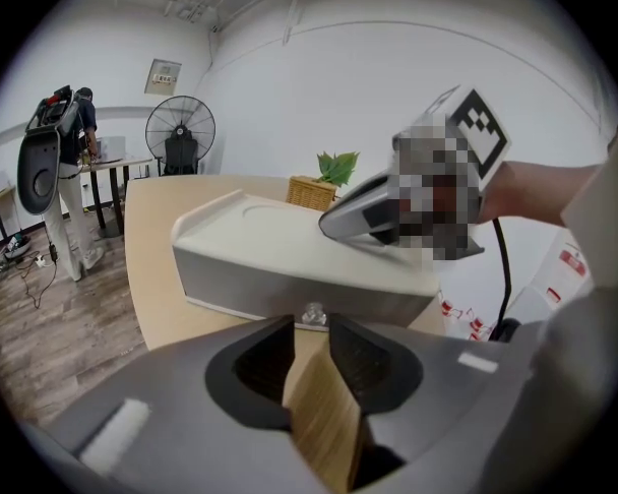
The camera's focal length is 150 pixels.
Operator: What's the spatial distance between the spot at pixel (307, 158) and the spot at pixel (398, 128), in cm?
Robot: roughly 61.8 cm
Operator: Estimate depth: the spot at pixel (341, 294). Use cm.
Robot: roughly 11.6 cm
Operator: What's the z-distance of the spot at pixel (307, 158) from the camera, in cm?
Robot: roughly 99.4 cm
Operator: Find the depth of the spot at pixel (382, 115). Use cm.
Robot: roughly 65.3 cm
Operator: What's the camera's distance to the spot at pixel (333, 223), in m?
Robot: roughly 0.146 m
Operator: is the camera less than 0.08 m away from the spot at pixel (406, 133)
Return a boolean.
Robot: false
